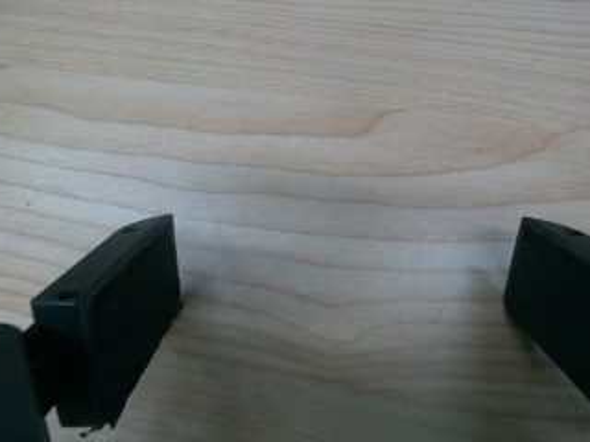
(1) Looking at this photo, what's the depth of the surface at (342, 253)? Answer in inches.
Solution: 4.1
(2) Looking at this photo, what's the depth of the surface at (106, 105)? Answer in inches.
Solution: 5.2
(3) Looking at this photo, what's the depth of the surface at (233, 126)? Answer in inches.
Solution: 5.0
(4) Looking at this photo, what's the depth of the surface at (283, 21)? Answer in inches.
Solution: 5.8
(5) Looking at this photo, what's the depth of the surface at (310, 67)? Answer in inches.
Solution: 5.4
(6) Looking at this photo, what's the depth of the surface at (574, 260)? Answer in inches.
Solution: 2.7
